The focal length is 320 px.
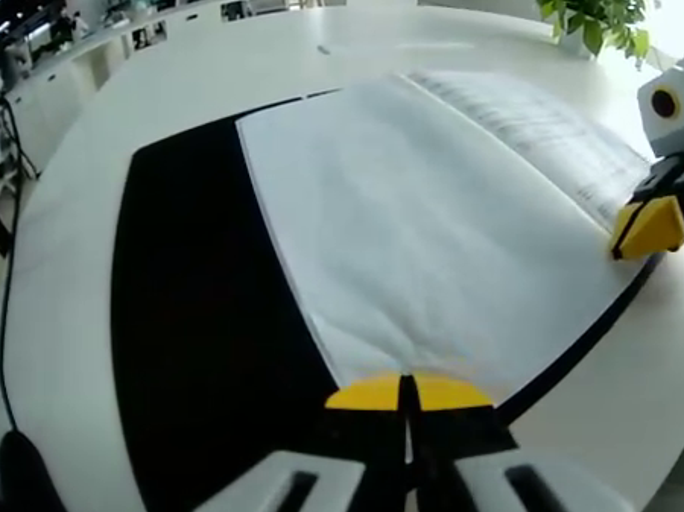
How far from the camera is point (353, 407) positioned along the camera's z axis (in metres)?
0.088

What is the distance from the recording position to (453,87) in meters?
0.286

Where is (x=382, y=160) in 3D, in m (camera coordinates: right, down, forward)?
(0.027, -0.068, 0.218)

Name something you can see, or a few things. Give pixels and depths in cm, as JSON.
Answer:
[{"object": "blank page", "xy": [415, 228], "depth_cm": 17.6}]

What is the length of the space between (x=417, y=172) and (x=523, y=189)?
2.94 inches

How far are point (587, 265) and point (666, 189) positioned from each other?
0.076m

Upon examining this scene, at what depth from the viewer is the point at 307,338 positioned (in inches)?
5.59

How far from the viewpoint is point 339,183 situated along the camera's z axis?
20.6cm

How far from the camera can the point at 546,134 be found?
23.2cm

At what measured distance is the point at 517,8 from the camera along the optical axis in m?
1.854

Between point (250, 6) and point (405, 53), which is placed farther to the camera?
point (250, 6)

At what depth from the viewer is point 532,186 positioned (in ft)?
0.618

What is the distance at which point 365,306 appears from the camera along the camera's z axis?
0.488ft

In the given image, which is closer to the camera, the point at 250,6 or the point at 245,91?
the point at 245,91

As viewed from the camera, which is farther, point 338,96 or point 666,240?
point 338,96

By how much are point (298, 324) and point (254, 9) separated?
4.442 m

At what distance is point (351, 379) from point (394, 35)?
59.5cm

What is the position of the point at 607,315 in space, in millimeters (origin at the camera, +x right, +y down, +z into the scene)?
(141, 37, 129)
